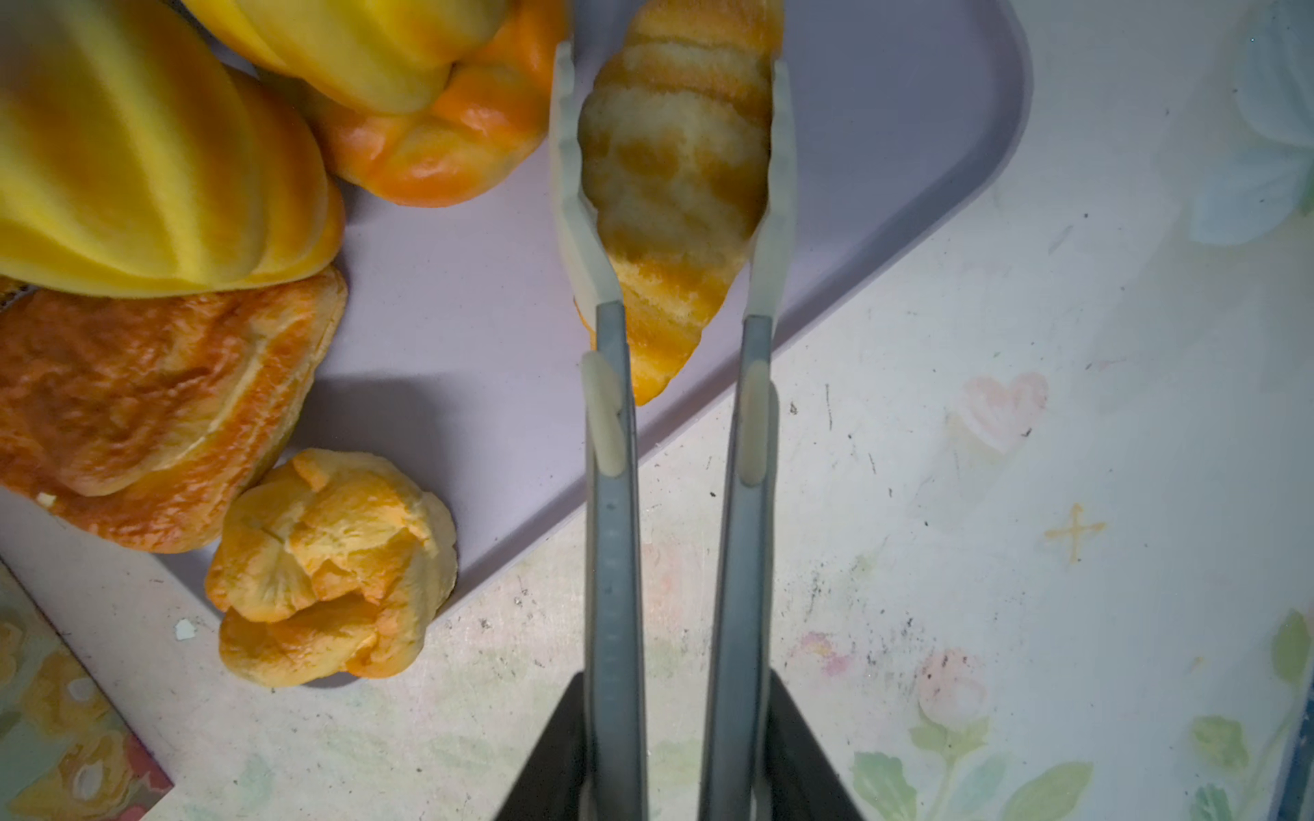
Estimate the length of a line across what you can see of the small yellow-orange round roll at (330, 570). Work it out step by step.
Real size ≈ 8.0 cm
Opposite edges: (320, 449), (340, 671)
Size in pixels = √((340 - 320)² + (671 - 449)²) = 223 px
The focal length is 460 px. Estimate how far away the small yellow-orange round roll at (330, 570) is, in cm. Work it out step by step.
Distance = focal length × real size / size in pixels = 460 × 8.0 / 223 = 16.5 cm
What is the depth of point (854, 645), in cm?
22.2
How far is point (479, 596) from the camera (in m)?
0.218
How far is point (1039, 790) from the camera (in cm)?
24.1
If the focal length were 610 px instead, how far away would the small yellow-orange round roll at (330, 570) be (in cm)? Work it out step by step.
Distance = focal length × real size / size in pixels = 610 × 8.0 / 223 = 21.9 cm
